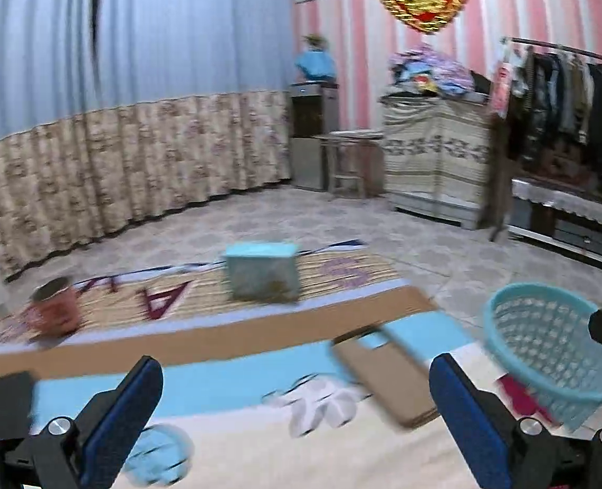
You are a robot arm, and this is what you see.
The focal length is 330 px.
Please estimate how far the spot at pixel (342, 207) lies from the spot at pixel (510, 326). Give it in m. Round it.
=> 2.1 metres
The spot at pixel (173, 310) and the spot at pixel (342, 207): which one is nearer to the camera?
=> the spot at pixel (173, 310)
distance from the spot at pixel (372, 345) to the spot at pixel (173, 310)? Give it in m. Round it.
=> 0.3 metres
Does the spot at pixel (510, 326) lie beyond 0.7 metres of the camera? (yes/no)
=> no
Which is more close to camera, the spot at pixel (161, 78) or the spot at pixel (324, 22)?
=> the spot at pixel (161, 78)
